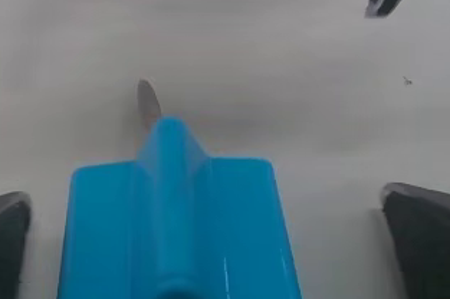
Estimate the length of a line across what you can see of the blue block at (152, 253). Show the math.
Actual size ≈ 3.1 cm
Edge pixels: (63, 256), (290, 249)
Apparent size = √((290 - 63)² + (256 - 249)²) = 227 px
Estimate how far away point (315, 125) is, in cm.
11.4
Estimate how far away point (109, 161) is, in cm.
11.3
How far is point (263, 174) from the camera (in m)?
0.086
